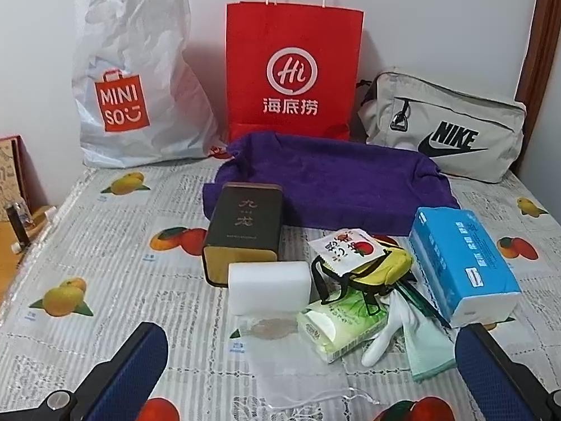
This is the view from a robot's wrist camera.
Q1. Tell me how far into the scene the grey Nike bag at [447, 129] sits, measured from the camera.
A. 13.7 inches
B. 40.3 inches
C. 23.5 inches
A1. C

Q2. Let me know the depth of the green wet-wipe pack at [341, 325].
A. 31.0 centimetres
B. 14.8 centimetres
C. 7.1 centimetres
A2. A

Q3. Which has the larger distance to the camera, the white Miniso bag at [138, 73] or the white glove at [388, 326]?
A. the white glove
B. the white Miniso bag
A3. B

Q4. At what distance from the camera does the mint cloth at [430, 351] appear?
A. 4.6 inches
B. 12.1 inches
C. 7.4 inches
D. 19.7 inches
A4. B

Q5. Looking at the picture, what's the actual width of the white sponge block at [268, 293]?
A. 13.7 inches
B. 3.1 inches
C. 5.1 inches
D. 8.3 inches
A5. B

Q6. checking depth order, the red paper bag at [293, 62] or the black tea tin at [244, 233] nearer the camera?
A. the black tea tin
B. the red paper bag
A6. A

